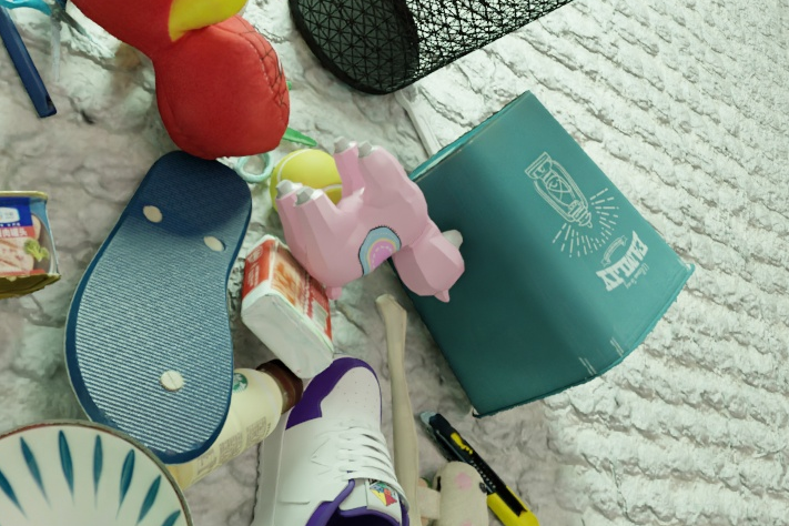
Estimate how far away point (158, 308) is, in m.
0.69
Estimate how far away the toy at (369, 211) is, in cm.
80.9
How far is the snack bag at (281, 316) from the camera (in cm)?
78.2
